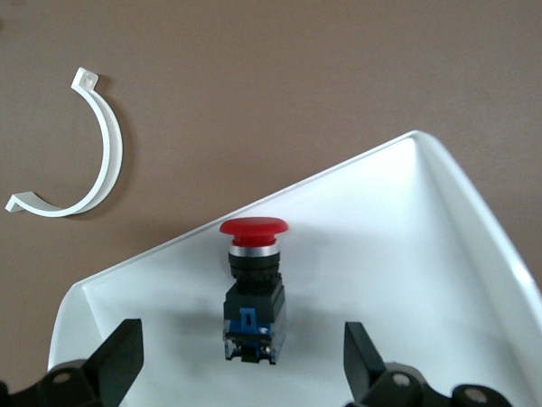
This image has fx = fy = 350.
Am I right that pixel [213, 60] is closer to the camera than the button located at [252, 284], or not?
nope
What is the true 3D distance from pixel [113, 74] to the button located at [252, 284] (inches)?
12.9 in
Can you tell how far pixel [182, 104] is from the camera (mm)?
386 mm
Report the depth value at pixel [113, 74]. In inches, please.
15.8 in
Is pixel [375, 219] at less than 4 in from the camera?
nope
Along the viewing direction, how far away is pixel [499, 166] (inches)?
12.7 in
